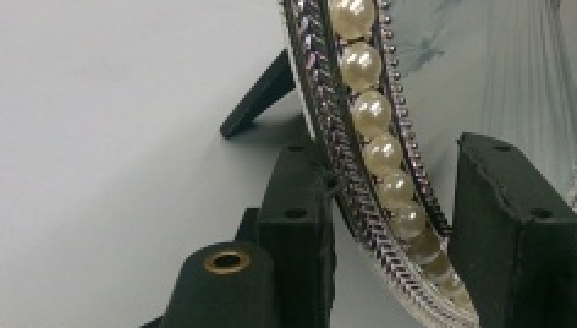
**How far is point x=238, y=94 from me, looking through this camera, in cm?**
22.4 cm

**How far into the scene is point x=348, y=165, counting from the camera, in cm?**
8.8 cm

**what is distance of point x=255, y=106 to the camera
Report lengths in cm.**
19.5 cm

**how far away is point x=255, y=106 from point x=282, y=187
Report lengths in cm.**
10.8 cm

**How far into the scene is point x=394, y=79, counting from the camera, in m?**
0.085 m

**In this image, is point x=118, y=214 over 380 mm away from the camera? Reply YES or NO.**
NO

